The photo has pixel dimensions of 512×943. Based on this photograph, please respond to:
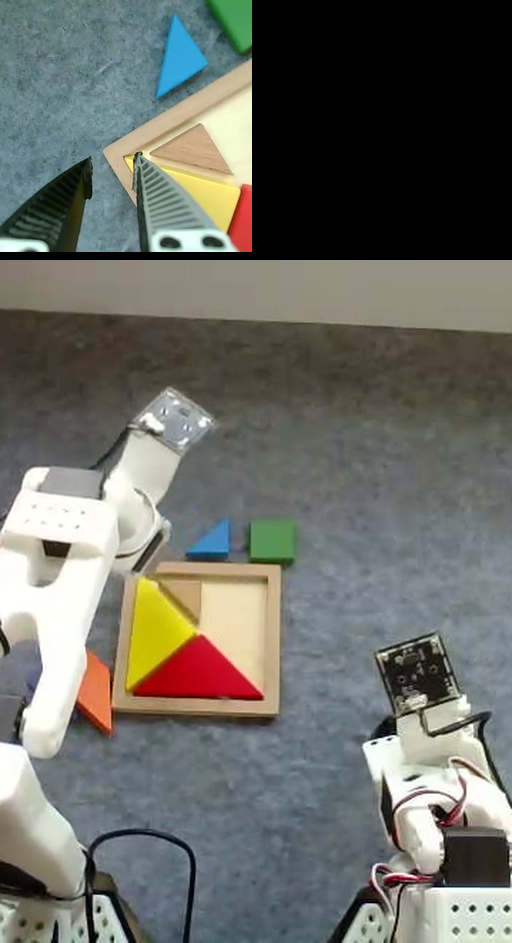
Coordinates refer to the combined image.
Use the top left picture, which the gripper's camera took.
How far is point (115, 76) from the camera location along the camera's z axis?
15.8 cm

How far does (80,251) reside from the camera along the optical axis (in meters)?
0.176

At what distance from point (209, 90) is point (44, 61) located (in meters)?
0.103

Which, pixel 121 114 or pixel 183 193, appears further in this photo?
pixel 121 114

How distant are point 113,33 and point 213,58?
0.200ft

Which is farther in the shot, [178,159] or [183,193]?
[178,159]

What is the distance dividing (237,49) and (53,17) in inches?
4.35

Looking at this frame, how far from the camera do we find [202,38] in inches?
5.94

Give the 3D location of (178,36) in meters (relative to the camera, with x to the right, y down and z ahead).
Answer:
(0.029, -0.050, 0.144)

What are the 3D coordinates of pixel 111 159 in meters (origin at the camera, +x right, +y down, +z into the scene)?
(-0.009, 0.021, 0.157)

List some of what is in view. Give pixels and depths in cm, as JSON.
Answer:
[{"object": "yellow triangle", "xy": [201, 196], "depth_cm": 15.4}, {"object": "grey bench", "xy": [12, 78], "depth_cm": 16.5}, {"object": "tray", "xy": [181, 118], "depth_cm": 14.9}]

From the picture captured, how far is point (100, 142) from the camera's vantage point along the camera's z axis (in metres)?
0.165

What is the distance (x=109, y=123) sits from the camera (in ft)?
0.534

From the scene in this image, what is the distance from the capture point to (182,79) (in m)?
0.146

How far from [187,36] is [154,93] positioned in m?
0.037

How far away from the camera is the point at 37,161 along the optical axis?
0.170 m

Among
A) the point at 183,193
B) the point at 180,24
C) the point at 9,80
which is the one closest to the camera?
the point at 183,193

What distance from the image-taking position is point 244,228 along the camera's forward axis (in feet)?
0.503
